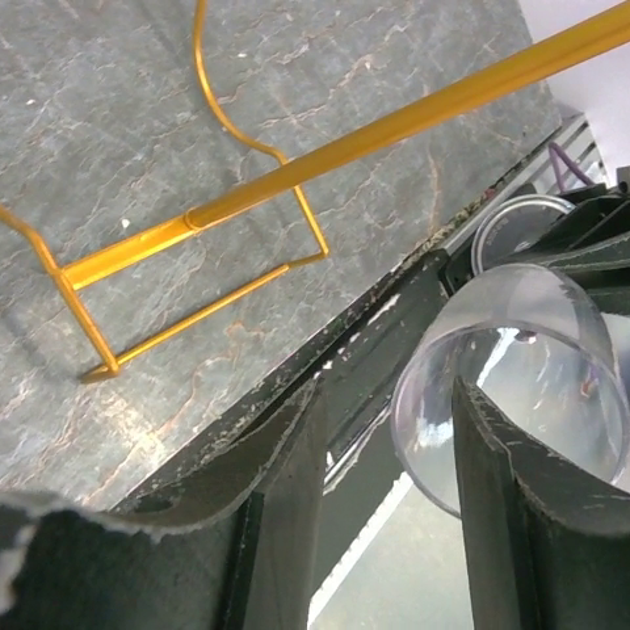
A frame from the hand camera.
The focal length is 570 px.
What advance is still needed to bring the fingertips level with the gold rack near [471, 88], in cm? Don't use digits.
nine centimetres
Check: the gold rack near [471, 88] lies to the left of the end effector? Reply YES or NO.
NO
